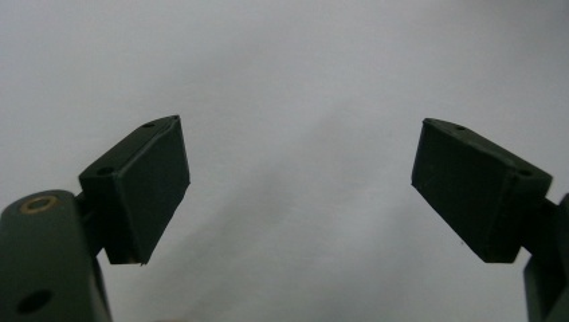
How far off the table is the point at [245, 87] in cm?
0.0cm.
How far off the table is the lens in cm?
14.5cm.
